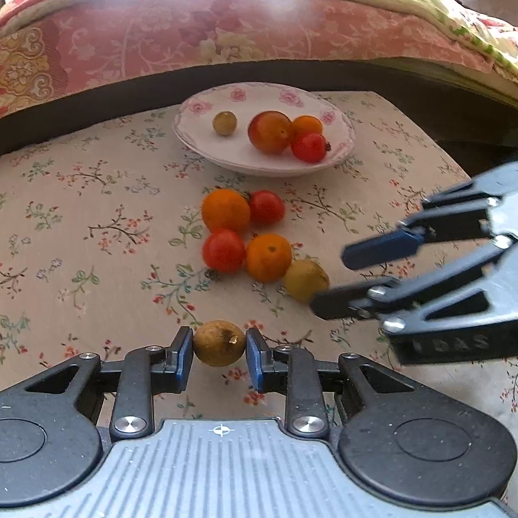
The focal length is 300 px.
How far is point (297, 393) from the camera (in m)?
0.076
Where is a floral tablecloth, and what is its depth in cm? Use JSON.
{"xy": [68, 218], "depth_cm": 24.6}
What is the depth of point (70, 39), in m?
0.258
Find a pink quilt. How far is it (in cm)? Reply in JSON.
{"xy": [149, 36], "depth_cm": 28.5}
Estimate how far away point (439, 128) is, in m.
0.495
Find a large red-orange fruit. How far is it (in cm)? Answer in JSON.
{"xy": [269, 132], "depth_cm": 25.7}
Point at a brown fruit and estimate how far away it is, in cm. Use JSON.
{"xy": [218, 343], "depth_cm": 14.4}
